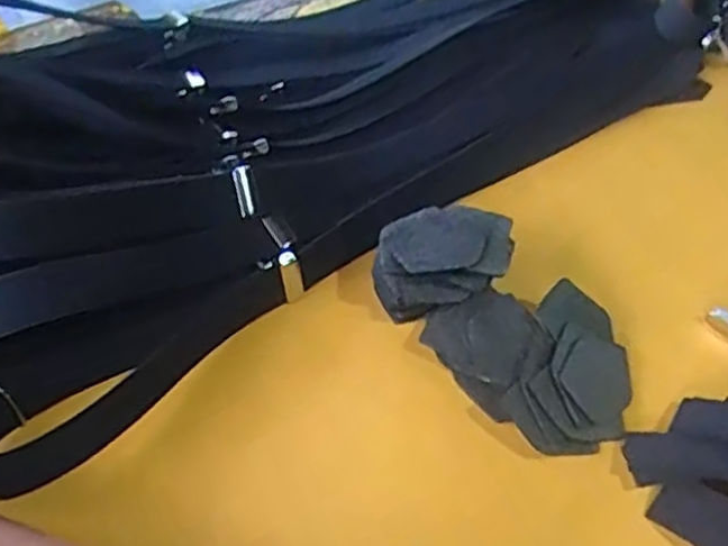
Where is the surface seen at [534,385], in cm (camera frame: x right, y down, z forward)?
(7.8, 5.2, 35.8)

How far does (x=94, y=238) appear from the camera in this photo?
350 mm

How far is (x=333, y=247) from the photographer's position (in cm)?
42.1

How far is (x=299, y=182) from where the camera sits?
430 millimetres

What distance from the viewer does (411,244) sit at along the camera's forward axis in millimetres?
381

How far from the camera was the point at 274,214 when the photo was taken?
0.416 metres

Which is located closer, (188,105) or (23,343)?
(23,343)

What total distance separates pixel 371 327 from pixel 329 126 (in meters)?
0.143

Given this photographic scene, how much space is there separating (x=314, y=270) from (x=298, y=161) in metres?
0.069

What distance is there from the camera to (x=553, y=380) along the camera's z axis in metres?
0.365

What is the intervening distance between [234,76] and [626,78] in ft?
0.926

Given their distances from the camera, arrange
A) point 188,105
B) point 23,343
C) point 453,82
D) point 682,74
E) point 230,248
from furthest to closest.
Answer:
point 682,74, point 453,82, point 188,105, point 230,248, point 23,343

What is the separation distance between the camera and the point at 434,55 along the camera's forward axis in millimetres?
537

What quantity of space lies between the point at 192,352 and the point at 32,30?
0.319m

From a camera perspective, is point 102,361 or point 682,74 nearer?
point 102,361

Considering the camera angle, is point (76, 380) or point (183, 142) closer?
point (76, 380)

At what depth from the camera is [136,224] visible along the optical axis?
0.368 meters

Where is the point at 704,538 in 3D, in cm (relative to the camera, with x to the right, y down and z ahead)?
(14.7, 11.4, 33.6)

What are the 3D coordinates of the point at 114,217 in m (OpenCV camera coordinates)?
(-0.117, -0.026, 0.360)

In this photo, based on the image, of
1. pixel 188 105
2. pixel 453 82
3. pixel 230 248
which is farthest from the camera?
pixel 453 82

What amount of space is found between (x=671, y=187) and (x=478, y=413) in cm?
22.7

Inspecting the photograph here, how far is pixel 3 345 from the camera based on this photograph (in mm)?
321

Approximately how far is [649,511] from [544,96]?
0.290 meters
